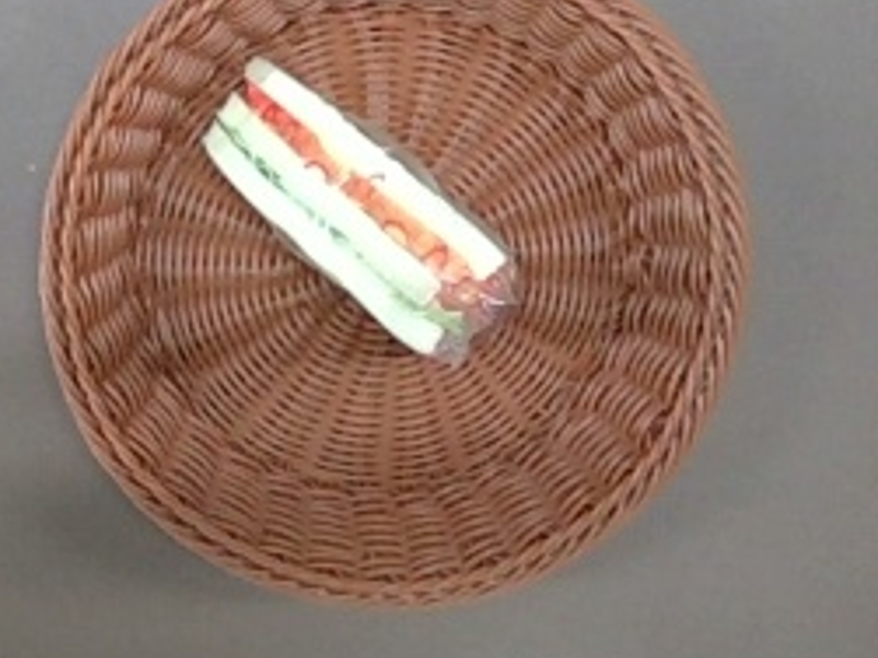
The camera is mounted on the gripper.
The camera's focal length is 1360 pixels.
### Is the sandwich's width under 0.074 m?
[A] No [B] Yes
B

### Figure out whether the basket or the sandwich is nearer the camera.
[A] the sandwich [B] the basket
A

